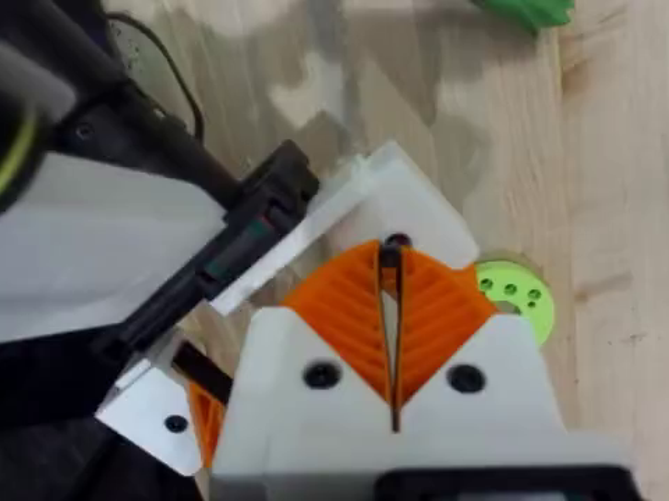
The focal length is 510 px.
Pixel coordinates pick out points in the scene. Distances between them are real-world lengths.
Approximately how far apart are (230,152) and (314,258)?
0.334 ft

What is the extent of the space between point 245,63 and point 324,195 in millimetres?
204

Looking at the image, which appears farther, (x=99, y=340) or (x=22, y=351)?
(x=22, y=351)

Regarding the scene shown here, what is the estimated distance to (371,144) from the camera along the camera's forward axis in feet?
1.208

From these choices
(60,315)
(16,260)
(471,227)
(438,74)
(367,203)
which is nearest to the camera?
(16,260)

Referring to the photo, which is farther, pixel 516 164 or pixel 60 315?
pixel 516 164

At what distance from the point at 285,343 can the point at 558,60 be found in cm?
29.4

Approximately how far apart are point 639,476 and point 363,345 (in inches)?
18.29

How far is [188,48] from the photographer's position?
0.353 m

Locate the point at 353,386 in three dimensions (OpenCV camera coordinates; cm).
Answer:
(0.5, 3.7, 14.1)

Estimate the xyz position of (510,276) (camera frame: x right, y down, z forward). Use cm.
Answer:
(13.4, 2.0, 37.9)

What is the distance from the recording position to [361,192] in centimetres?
18.3

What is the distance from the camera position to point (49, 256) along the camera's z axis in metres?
0.134

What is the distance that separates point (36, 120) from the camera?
0.085m

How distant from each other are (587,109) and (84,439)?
5.807ft

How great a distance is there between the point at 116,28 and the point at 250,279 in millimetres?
251

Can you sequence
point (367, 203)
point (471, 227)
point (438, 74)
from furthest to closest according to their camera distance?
point (471, 227) > point (438, 74) > point (367, 203)

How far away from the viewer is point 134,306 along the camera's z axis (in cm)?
19.0

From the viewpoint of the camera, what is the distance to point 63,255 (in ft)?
0.450

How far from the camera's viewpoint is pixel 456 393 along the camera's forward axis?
0.139 metres

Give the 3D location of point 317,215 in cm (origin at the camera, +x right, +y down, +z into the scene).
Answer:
(-0.6, -1.3, 18.2)

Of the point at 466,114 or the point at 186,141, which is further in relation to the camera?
the point at 466,114

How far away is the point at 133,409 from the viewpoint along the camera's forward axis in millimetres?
235
